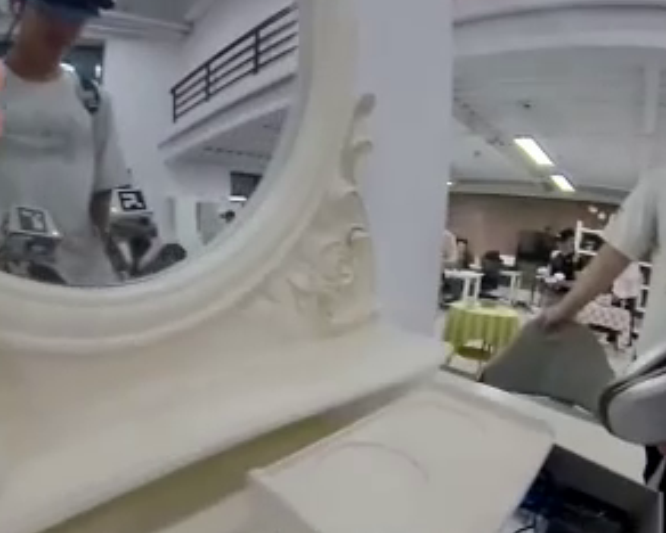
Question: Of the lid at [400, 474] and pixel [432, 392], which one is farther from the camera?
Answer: pixel [432, 392]

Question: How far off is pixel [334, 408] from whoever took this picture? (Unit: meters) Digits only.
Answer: 0.296

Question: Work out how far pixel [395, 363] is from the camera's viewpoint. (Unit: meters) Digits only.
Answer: 0.384

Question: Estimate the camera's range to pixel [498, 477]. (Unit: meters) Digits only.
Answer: 0.208

